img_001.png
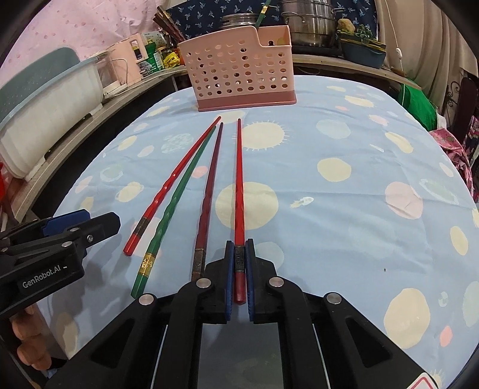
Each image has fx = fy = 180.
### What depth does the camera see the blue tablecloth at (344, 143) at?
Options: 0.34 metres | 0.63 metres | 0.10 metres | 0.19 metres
0.19 metres

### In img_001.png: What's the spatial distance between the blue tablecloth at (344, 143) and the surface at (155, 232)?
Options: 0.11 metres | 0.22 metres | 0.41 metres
0.22 metres

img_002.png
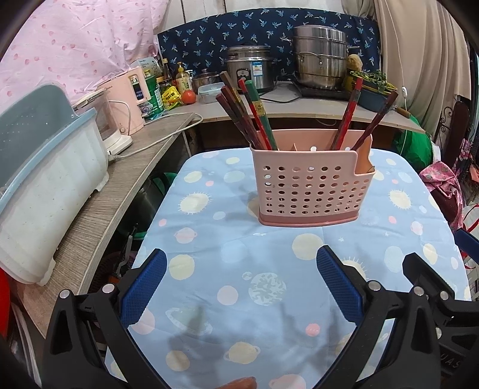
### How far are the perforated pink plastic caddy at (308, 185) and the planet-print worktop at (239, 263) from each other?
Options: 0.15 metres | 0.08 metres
0.15 metres

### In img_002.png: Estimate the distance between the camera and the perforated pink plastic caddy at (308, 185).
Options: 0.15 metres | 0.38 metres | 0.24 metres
0.24 metres

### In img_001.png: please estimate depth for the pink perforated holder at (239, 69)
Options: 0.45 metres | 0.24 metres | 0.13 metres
0.24 metres

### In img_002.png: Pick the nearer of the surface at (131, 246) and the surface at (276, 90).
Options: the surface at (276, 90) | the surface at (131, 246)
the surface at (131, 246)

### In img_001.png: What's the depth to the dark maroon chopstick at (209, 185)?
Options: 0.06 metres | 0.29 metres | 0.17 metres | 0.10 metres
0.17 metres

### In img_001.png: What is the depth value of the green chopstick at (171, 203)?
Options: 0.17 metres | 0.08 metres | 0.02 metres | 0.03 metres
0.17 metres

